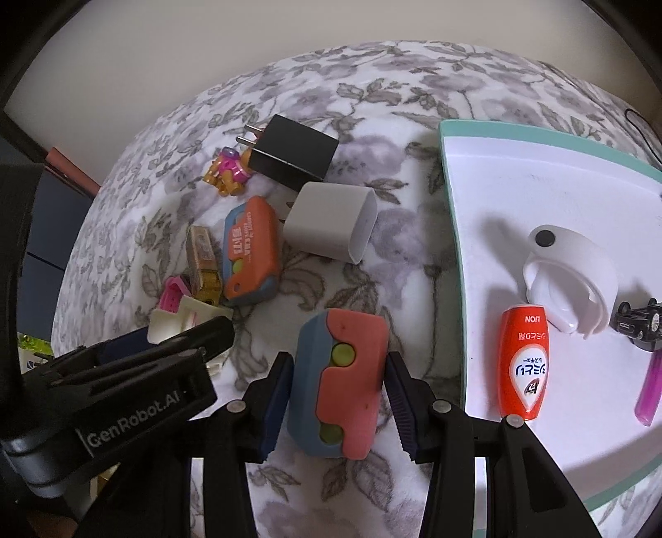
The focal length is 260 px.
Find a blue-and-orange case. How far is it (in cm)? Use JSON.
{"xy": [339, 381], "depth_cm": 10.2}
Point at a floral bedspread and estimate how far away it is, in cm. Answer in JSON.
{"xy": [414, 124], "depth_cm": 16.0}
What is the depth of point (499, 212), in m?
0.124
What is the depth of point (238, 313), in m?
0.159
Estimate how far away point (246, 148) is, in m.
0.168
